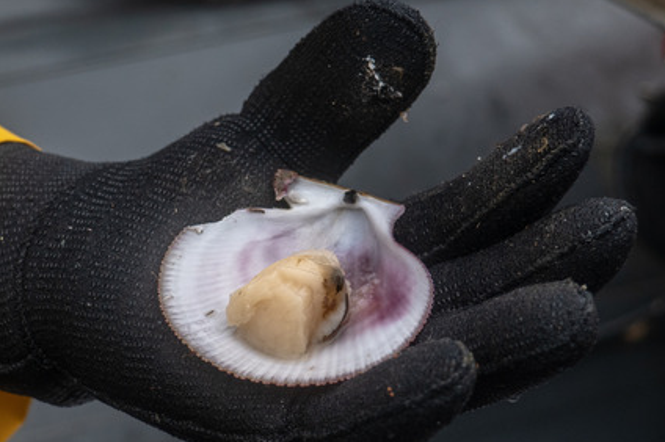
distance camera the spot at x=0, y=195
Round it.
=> ~54cm
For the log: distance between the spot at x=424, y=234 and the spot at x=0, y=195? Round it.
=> ~14cm
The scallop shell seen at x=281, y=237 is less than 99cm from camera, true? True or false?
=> true
